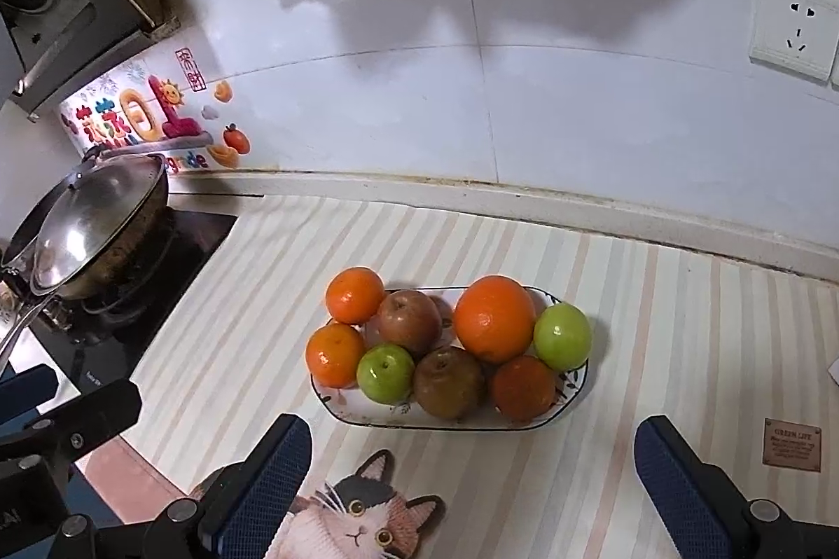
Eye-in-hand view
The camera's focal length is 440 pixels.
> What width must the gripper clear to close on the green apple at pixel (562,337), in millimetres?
50 millimetres
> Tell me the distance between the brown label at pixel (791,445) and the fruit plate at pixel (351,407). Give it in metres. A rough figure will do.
0.44 metres
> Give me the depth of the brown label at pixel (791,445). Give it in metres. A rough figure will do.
0.32 metres
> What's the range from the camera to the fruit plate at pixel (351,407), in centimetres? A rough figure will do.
40 centimetres
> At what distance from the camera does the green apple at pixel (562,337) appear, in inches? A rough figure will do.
14 inches
